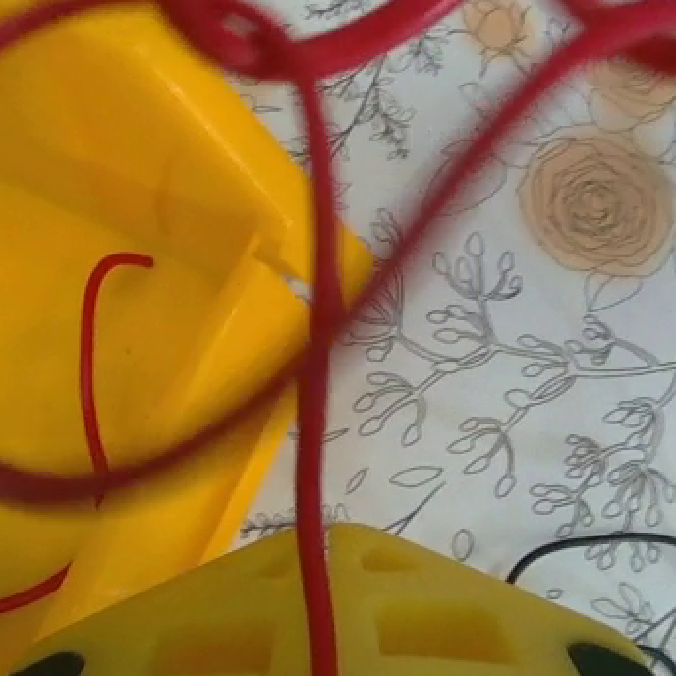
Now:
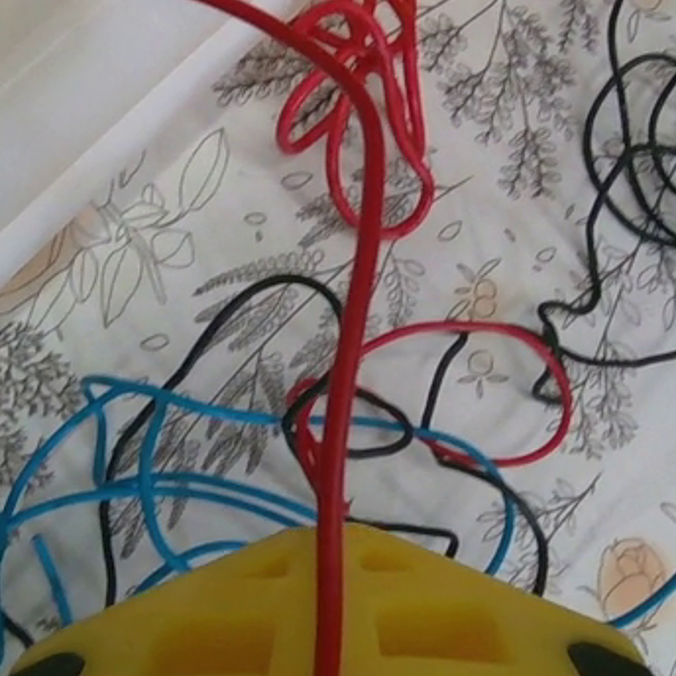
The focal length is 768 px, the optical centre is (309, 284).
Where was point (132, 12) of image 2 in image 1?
out of view
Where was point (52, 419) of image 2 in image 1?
out of view
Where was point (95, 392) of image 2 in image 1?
out of view
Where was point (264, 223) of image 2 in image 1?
out of view
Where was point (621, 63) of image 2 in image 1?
out of view
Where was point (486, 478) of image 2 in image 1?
out of view
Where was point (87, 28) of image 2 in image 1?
out of view
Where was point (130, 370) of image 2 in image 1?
out of view
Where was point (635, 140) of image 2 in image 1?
out of view
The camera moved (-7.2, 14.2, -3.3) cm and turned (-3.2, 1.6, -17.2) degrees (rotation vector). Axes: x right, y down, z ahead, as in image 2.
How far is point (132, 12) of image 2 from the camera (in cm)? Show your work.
Same point in image 1: out of view, so can't triangulate
Estimated depth ~ 13.1 cm
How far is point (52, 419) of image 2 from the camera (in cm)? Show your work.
Same point in image 1: out of view, so can't triangulate
Estimated depth ~ 15.4 cm
